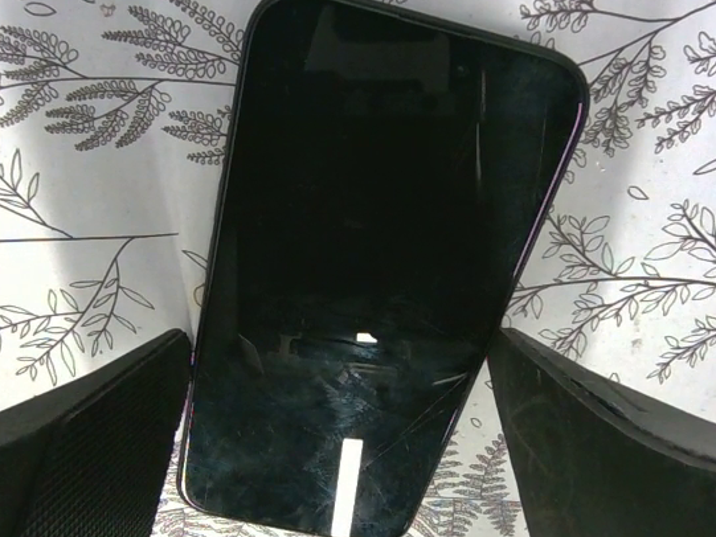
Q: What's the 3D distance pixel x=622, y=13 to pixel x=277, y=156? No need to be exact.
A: 3 inches
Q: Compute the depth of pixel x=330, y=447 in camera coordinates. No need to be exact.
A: 6 inches
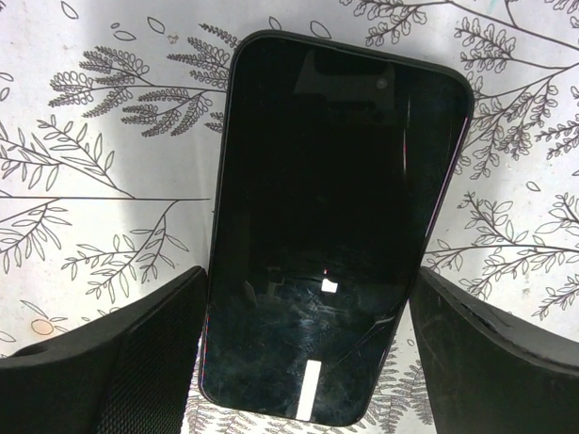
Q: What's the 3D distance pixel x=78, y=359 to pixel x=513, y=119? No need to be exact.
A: 5 inches
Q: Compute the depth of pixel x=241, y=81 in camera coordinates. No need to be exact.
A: 5 inches
